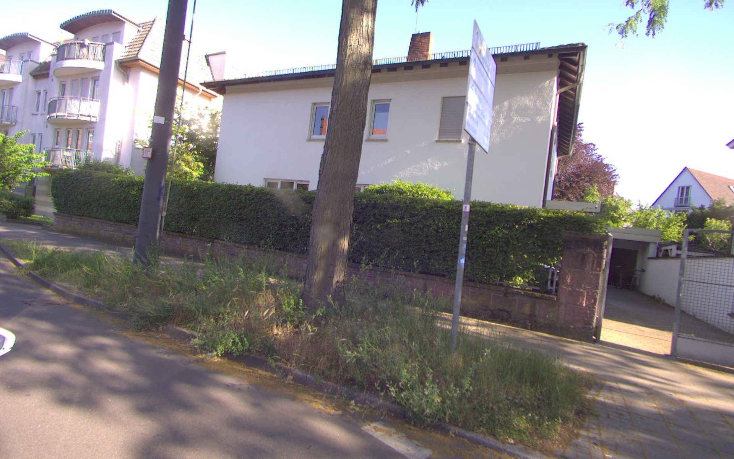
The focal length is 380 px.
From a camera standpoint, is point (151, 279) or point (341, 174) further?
point (151, 279)

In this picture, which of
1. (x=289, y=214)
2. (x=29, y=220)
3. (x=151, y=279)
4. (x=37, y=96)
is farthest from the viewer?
(x=37, y=96)

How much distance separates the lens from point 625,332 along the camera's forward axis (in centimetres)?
773

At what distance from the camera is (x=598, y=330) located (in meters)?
6.61

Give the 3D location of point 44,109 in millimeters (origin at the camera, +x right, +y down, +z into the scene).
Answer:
(-21261, -8200, 24718)

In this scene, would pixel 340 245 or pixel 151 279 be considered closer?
pixel 340 245

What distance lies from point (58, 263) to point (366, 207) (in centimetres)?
616

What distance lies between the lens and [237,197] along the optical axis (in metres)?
10.0

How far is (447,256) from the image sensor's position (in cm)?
746

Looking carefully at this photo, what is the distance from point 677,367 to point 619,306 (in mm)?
7346

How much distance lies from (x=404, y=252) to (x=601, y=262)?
3519mm

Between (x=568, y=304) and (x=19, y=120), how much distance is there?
3329 cm

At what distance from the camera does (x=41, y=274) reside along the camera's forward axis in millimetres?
6971

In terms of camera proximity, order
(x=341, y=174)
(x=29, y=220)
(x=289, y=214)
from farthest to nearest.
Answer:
(x=29, y=220) → (x=289, y=214) → (x=341, y=174)

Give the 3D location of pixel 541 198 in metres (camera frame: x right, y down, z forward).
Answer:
(5.19, -1.20, 11.34)

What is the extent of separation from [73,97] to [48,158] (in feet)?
12.4

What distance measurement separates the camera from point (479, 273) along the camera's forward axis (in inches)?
283

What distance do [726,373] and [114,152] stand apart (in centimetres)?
2551

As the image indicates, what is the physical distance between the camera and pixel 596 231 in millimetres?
6422

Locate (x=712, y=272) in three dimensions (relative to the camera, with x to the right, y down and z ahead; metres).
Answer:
(9.85, 0.89, 10.80)

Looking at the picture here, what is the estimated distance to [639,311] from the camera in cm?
1138

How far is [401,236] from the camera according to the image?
309 inches

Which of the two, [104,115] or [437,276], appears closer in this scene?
[437,276]
